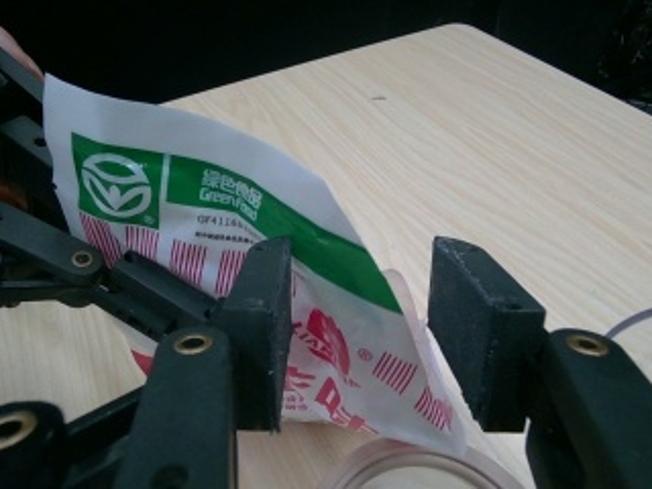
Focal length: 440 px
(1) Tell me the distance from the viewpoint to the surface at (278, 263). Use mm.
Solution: 85 millimetres
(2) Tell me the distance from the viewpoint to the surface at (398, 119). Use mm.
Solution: 441 millimetres
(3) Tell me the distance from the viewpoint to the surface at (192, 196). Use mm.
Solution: 119 millimetres
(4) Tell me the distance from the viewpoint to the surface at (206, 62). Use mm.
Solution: 1043 millimetres
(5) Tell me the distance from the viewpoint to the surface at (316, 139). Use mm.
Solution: 418 millimetres
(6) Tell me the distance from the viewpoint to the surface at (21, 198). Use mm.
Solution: 144 millimetres
